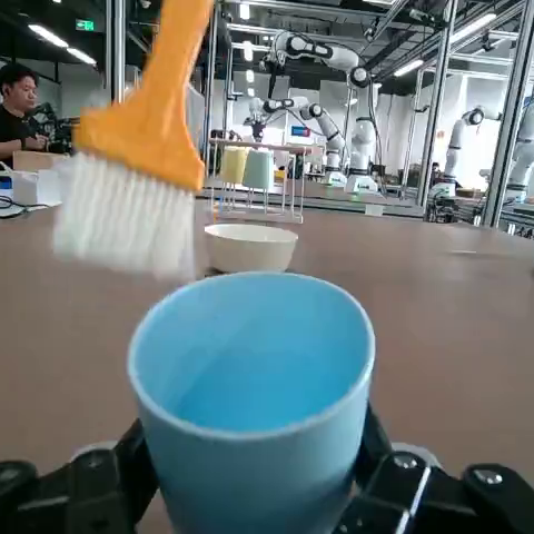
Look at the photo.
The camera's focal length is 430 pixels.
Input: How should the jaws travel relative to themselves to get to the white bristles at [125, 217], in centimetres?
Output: left 6.1 / up 7.0 / forward 3.5
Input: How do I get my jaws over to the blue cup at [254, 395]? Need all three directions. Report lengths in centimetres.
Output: left 0.3 / up 0.9 / back 0.5
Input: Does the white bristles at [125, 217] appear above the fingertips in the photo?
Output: yes
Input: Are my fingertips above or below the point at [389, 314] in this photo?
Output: below
